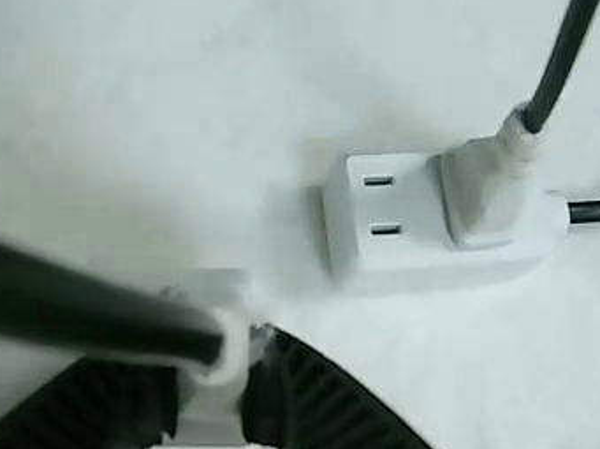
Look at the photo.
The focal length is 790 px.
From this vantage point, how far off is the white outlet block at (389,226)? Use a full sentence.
The camera's distance to the white outlet block at (389,226) comes out to 7.1 inches.

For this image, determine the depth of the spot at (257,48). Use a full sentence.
The picture puts the spot at (257,48) at a depth of 8.7 inches.

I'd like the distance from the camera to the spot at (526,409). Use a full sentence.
From where the picture was taken, the spot at (526,409) is about 7.6 inches away.

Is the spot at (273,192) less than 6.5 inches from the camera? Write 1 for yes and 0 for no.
0

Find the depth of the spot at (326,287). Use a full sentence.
The camera sees the spot at (326,287) at a depth of 7.7 inches.

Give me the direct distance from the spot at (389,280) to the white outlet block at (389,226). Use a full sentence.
The 3D distance between the spot at (389,280) and the white outlet block at (389,226) comes to 0.6 inches.

